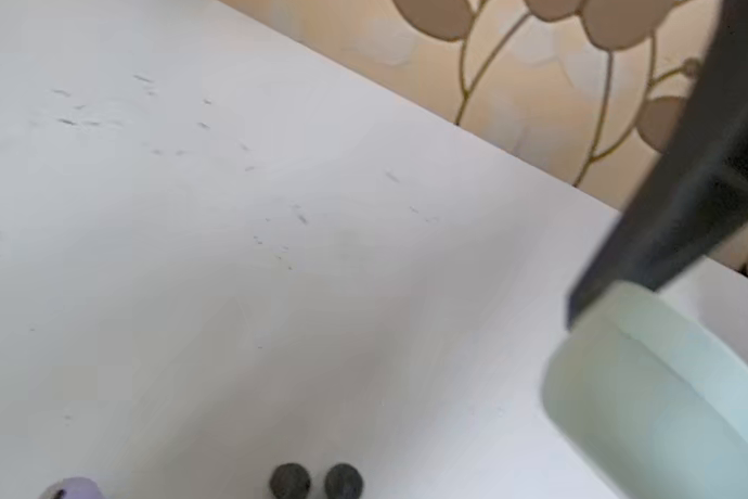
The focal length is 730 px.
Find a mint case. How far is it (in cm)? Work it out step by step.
Pixel: (666, 426)
Endpoints: (606, 481), (734, 353)
Size in pixels = sqrt((734 - 606)**2 + (481 - 353)**2) = 181 px
Physical size ~ 2.6 cm
Distance = focal length * physical size / size in pixels = 730 * 2.6 / 181 = 10.5 cm
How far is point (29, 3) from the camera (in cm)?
57.1
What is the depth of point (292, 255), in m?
0.427
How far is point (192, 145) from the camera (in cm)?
48.6
